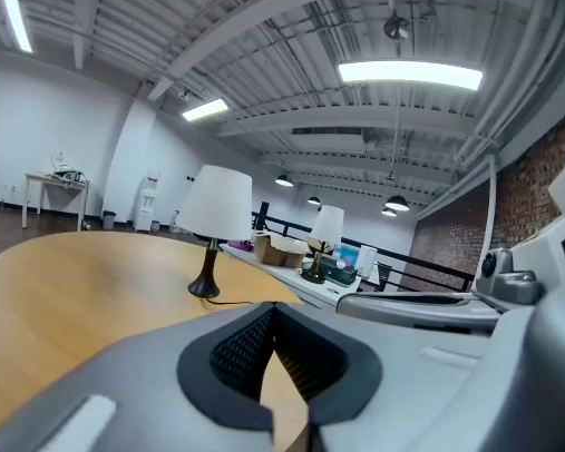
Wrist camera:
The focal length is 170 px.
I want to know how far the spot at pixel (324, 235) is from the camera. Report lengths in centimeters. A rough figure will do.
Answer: 79cm.
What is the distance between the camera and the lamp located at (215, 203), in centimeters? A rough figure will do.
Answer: 37cm.
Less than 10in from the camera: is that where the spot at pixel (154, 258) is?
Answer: No.
